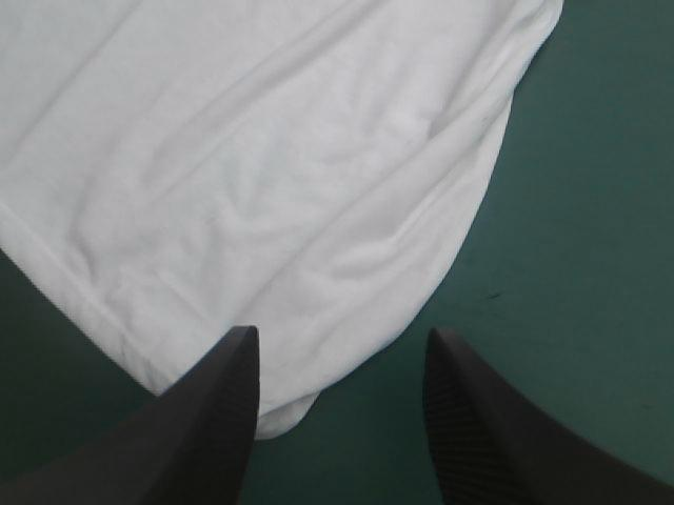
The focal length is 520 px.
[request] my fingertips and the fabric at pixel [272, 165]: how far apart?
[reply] about 20 centimeters
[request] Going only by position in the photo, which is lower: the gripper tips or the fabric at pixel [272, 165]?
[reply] the gripper tips
